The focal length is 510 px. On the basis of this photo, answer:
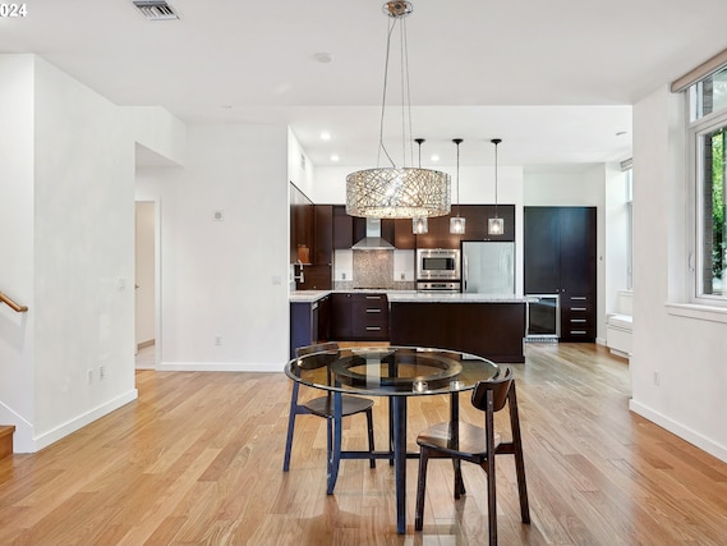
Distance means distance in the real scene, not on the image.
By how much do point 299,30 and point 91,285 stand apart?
2.60 meters

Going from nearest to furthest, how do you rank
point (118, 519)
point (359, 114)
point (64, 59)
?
1. point (118, 519)
2. point (64, 59)
3. point (359, 114)

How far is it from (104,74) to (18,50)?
1.71 feet

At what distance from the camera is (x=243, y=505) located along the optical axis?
2.58m

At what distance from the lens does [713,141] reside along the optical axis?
3563 mm

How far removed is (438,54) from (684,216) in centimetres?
221

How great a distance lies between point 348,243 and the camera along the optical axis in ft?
27.1

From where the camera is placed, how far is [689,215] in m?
3.73

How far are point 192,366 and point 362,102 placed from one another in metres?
3.63

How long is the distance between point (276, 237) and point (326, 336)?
7.43ft

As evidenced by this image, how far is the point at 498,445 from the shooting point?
229 centimetres

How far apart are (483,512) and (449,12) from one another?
8.58 ft

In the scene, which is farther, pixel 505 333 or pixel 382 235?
pixel 382 235

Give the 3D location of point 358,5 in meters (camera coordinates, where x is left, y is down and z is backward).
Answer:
(0.03, -1.43, -2.71)

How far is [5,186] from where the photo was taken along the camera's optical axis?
3.40 metres

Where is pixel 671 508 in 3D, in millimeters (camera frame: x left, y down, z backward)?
(-1543, 1177, -2495)

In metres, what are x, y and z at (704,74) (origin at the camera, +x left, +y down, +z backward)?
(-2.33, -1.35, -3.40)

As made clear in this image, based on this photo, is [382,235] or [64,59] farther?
[382,235]

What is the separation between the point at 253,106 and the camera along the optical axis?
523cm

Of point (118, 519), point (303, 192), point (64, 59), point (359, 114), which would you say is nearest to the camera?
point (118, 519)

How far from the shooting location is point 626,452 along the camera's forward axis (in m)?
3.29

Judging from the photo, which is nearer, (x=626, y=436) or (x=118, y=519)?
(x=118, y=519)

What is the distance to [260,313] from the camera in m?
5.93
